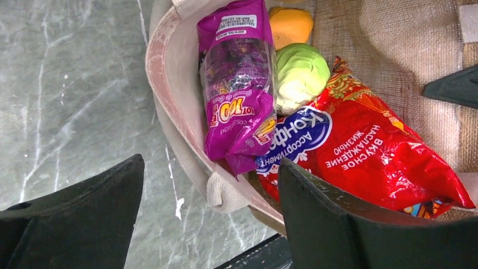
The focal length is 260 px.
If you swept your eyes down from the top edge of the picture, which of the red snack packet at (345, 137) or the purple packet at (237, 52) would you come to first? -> the purple packet
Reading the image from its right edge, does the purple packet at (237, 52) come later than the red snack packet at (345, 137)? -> yes
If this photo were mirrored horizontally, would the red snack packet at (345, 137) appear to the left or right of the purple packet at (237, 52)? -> left
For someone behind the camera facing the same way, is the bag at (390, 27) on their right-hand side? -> yes
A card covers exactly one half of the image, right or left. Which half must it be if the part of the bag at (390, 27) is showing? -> left
